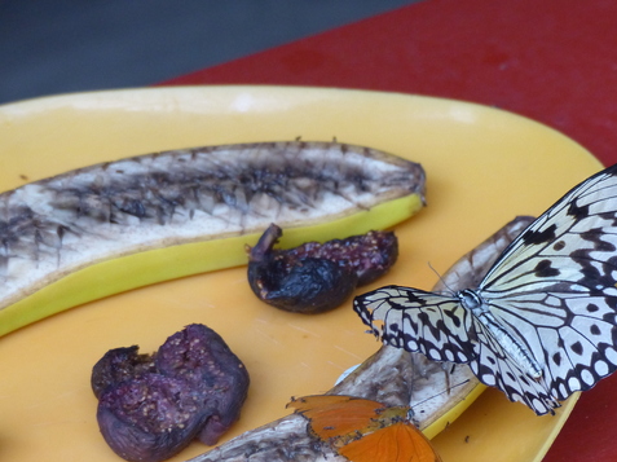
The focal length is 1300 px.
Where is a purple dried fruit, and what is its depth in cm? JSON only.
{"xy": [168, 395], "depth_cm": 44.0}
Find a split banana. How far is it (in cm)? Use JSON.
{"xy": [287, 454], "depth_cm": 40.3}
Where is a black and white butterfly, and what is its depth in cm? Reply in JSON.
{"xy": [542, 293], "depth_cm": 40.5}
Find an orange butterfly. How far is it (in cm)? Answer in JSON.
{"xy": [382, 448], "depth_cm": 38.7}
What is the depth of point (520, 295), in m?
0.41
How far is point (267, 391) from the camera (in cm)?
45.9
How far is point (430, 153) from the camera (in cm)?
55.2
